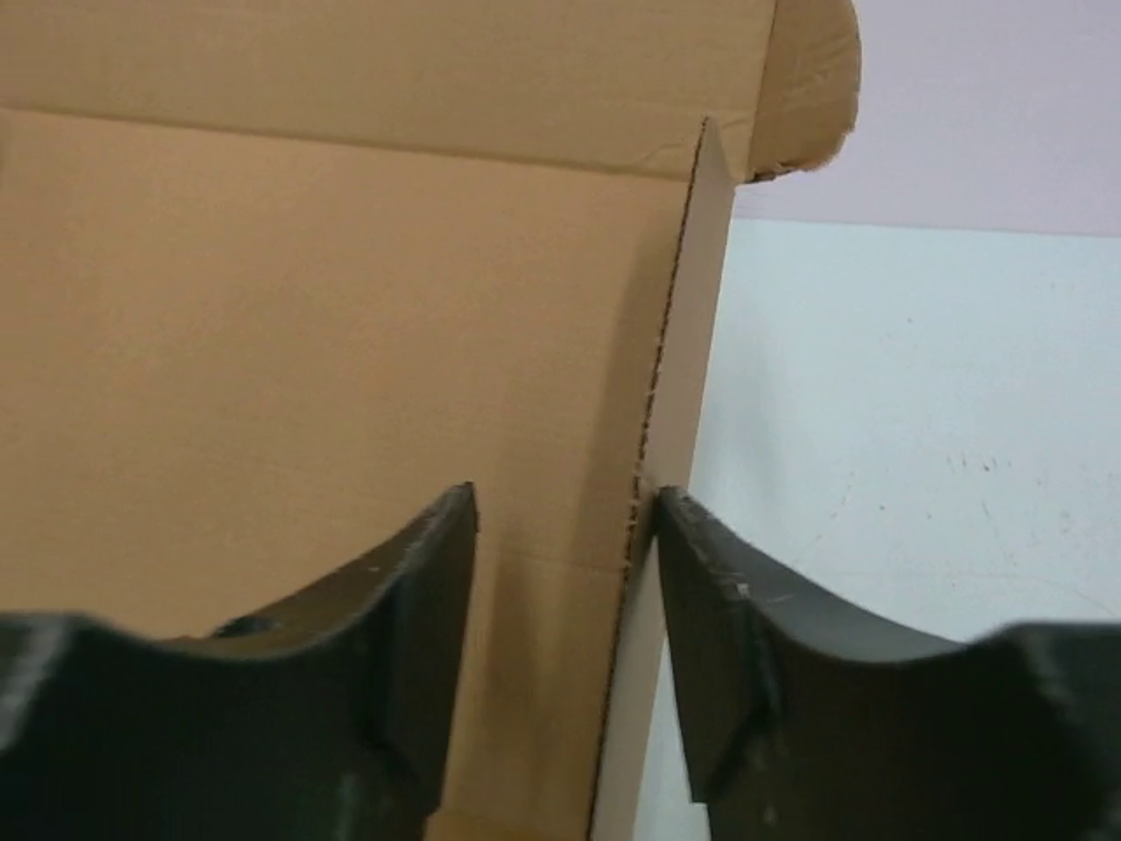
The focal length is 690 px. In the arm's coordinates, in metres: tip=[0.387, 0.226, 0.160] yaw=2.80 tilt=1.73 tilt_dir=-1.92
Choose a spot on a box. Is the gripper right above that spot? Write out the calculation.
Box: pixel (344, 258)
Spot straight below the gripper: (571, 569)
Gap right in the picture ≈ -0.064 m
Gap up in the picture ≈ 0.084 m
Picture right, in the arm's axes = (cos(yaw), sin(yaw)) = (cos(2.80), sin(2.80)) = (-0.942, 0.335)
Picture up, in the arm's axes = (-sin(yaw), cos(yaw)) = (-0.335, -0.942)
Move = gap right × picture right + gap up × picture up = -0.064 × (-0.942, 0.335) + 0.084 × (-0.335, -0.942) = (0.032, -0.101) m
Target = tip + move = (0.387, 0.226) + (0.032, -0.101) = (0.419, 0.125) m
Distance to move = √(0.032² + (-0.101)²) = 0.106 m
Lined up (within 0.02 m)? 0.106 ≥ 0.02, so no
